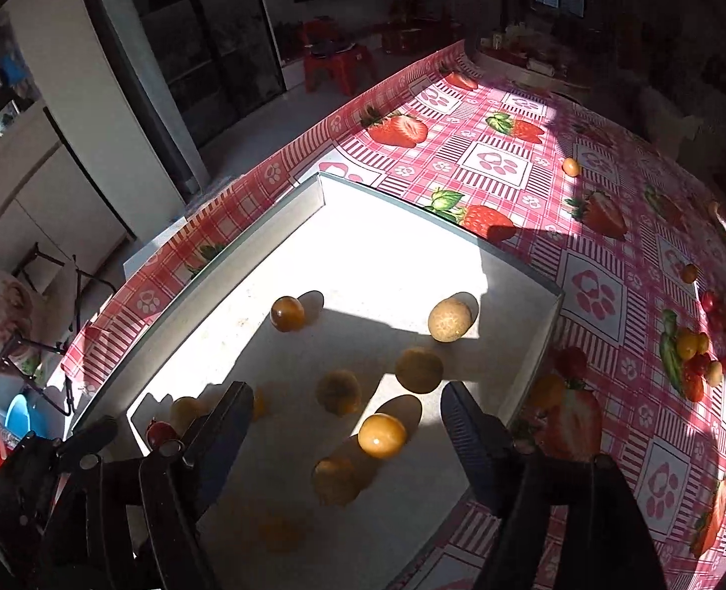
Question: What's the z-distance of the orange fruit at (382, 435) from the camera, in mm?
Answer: 142 millimeters

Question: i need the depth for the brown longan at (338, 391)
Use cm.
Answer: 15.5 centimeters

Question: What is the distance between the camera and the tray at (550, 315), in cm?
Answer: 16.7 centimeters

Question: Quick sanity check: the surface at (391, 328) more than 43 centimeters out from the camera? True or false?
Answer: False

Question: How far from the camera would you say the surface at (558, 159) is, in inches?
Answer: 11.8 inches

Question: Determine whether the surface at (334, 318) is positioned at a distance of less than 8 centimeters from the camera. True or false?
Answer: False

